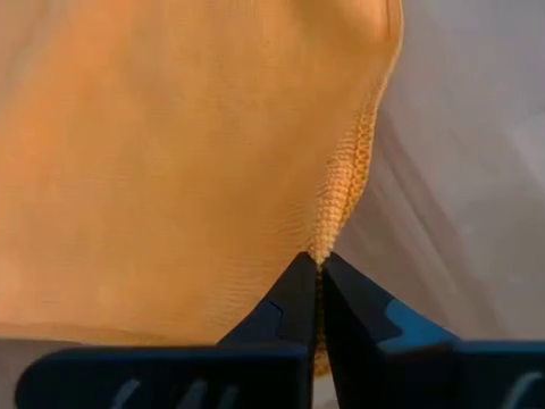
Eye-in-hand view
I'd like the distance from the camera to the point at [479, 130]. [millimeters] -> Depth: 135 mm.
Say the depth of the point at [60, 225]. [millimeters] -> Approximately 148 mm.
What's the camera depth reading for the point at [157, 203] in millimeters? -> Roughly 145 mm.
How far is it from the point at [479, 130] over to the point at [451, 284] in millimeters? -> Looks like 58 mm.
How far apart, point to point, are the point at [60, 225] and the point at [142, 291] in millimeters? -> The distance is about 43 mm.
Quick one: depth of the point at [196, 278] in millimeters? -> 141 mm, roughly.
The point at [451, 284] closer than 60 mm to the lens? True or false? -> false
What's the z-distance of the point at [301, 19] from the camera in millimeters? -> That's 141 mm.
